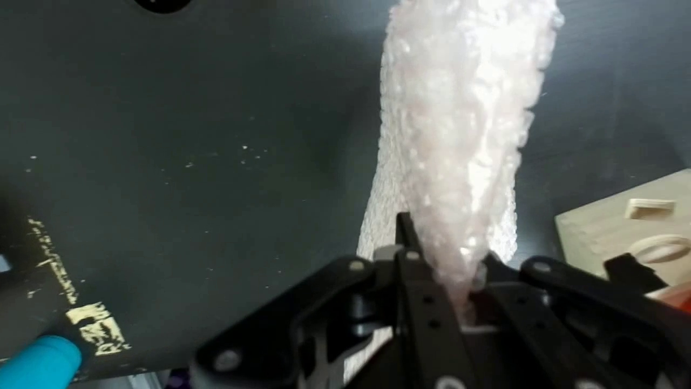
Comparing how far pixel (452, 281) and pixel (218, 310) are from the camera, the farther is pixel (218, 310).
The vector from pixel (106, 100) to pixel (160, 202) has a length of 4.5 in.
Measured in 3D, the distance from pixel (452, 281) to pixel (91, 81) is 16.2 in.
